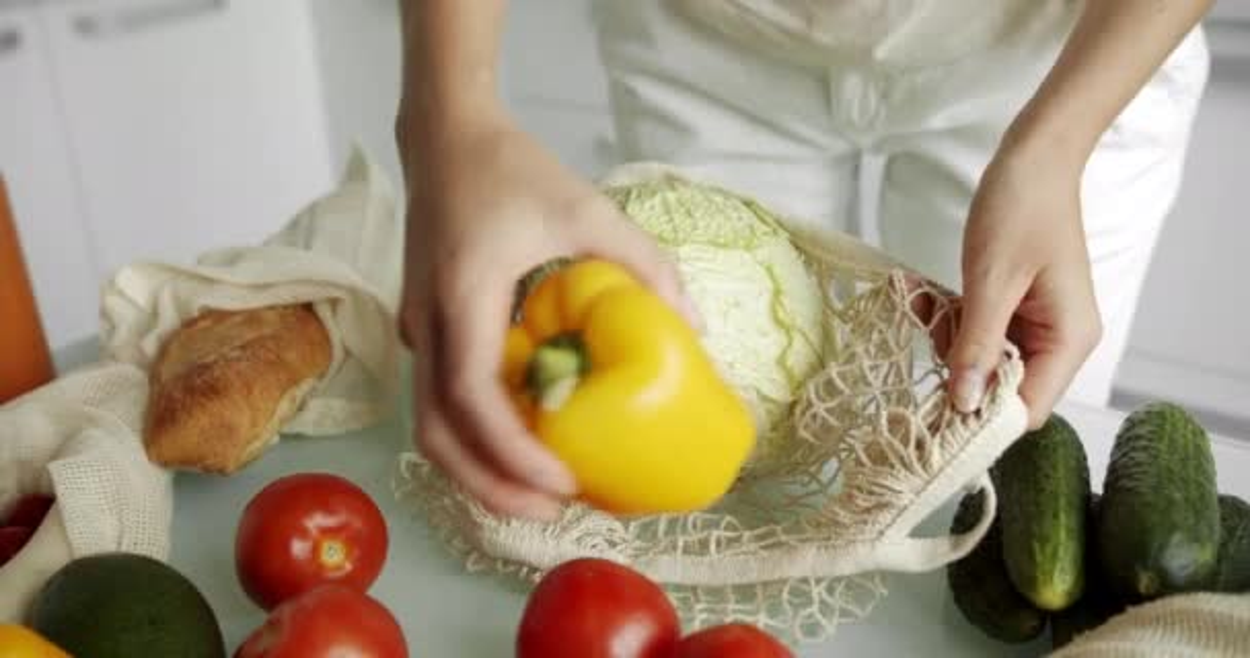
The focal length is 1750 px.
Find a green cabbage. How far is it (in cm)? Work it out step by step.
Position in the image: (739, 290)
Edges: (673, 177), (788, 432)
Apparent span = √((788 − 673)² + (432 − 177)²) = 280 px
Real span ≈ 14.5 cm
Distance from the camera = focal length × real span ÷ apparent span = 1750 × 14.5 ÷ 280 = 90.6 cm
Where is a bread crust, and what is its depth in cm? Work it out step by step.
Position in the image: (231, 385)
Edges: (149, 455), (315, 315)
Apparent span = √((315 − 149)² + (455 − 315)²) = 217 px
Real span ≈ 11.9 cm
Distance from the camera = focal length × real span ÷ apparent span = 1750 × 11.9 ÷ 217 = 96.0 cm
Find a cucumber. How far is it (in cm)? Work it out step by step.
Position in the image: (1160, 506)
Edges: (1156, 597), (1164, 404)
Apparent span = √((1164 − 1156)² + (597 − 404)²) = 193 px
Real span ≈ 8.7 cm
Distance from the camera = focal length × real span ÷ apparent span = 1750 × 8.7 ÷ 193 = 78.9 cm
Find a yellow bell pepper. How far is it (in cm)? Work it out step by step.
Position in the image: (623, 393)
Edges: (533, 288), (716, 500)
Apparent span = √((716 − 533)² + (500 − 288)²) = 280 px
Real span ≈ 11.2 cm
Distance from the camera = focal length × real span ÷ apparent span = 1750 × 11.2 ÷ 280 = 70.0 cm
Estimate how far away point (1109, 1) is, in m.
0.816
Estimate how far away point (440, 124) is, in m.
0.723
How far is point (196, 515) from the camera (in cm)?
94.1
